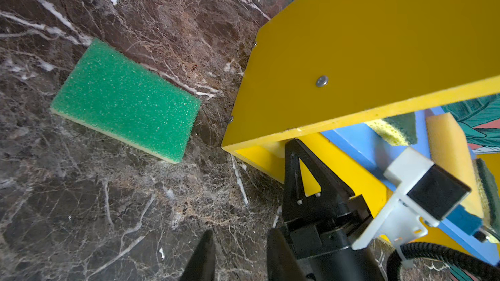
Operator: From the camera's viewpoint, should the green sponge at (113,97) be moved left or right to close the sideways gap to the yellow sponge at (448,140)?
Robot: right
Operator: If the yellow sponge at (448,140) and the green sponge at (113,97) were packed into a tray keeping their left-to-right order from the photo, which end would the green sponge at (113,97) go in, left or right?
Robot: left
